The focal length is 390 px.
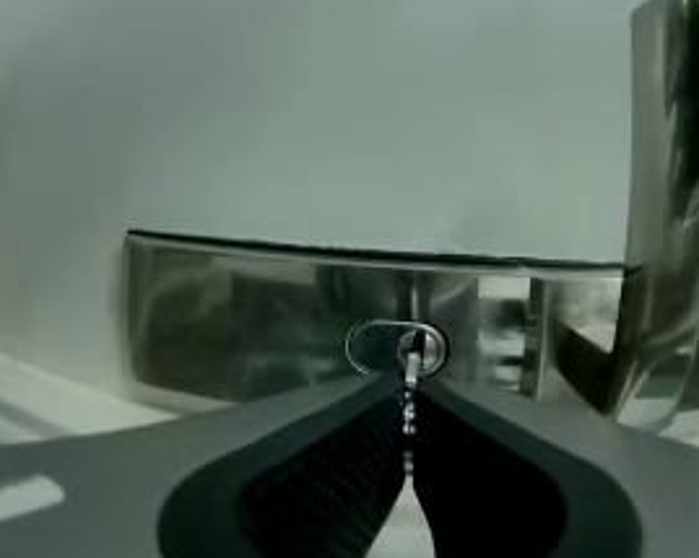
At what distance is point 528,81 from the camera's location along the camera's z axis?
0.142m

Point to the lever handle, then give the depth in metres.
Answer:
[666, 182], 0.080 metres

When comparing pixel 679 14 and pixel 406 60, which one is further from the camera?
pixel 406 60

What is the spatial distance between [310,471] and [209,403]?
0.115 m

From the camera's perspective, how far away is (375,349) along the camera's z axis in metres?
0.161

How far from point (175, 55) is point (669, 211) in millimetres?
213

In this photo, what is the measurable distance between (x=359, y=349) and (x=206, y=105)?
0.128 m

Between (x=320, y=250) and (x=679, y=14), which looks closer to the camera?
(x=679, y=14)

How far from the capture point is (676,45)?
0.070 meters

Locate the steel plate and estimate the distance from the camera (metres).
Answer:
(240, 312), 0.171 metres

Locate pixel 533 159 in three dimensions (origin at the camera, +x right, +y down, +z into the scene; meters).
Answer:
(0.078, -0.049, 0.148)

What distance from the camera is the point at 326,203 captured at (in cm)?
16.7

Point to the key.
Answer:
[411, 380]

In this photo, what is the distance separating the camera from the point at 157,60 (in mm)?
170

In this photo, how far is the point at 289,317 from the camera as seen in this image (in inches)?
6.58

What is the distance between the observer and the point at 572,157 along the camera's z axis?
0.145 metres

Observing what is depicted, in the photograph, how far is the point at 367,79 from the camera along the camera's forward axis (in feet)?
0.507

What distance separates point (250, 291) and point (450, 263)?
84 mm

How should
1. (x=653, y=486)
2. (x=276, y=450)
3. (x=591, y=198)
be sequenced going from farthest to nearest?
(x=591, y=198)
(x=276, y=450)
(x=653, y=486)

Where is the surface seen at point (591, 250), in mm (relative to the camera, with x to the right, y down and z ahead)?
(104, -9, 150)
